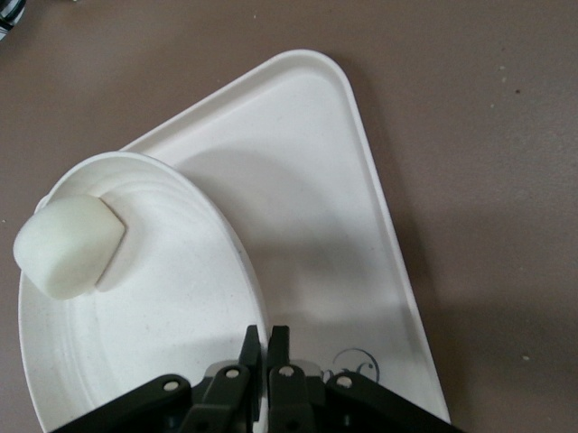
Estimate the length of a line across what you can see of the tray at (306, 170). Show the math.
Real size: about 18.0 cm
Edges: (218, 90), (433, 359)
Size in the image = sqrt((433 - 218)^2 + (359 - 90)^2) = 344 px
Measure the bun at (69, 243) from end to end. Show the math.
Real size: about 5.2 cm
Edges: (37, 212), (101, 275)
Size in the image = sqrt((101 - 37)^2 + (275 - 212)^2) = 90 px
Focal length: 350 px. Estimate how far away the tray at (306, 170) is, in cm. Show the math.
Depth = focal length * real size / size in the image = 350 * 18.0 / 344 = 18.3 cm
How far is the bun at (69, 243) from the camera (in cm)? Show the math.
Depth = focal length * real size / size in the image = 350 * 5.2 / 90 = 20.2 cm
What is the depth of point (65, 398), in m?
0.234
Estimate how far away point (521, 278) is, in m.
0.147
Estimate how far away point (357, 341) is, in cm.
18.0
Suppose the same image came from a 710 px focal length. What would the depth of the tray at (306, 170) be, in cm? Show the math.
Depth = focal length * real size / size in the image = 710 * 18.0 / 344 = 37.2 cm
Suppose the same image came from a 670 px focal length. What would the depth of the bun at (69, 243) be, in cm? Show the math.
Depth = focal length * real size / size in the image = 670 * 5.2 / 90 = 38.7 cm
